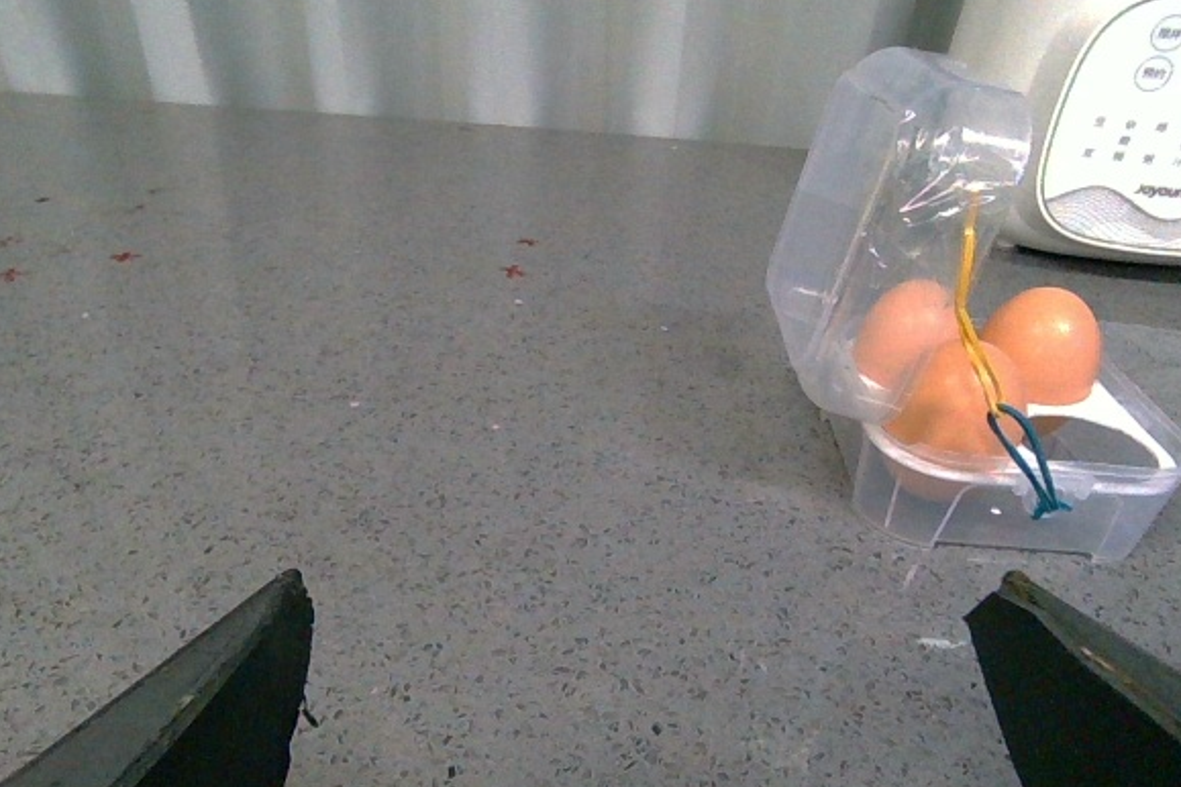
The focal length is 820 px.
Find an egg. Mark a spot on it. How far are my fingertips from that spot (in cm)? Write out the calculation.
Where the fingertips would meet: at (640, 601), depth ≈ 10.2 cm
Egg: at (1049, 331), depth ≈ 28.2 cm
Forward = object depth - fingertip depth = 28.2 - 10.2 = 18.0 cm
Right of the fingertips ≈ 15.9 cm
Down from the fingertips ≈ -5.6 cm
Straight-line distance = √(forward² + right² + down²) = √(18.0² + 15.9² + (-5.6)²) = 24.7 cm
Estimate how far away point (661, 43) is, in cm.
70.2
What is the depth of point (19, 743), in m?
0.190
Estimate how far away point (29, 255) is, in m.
0.429
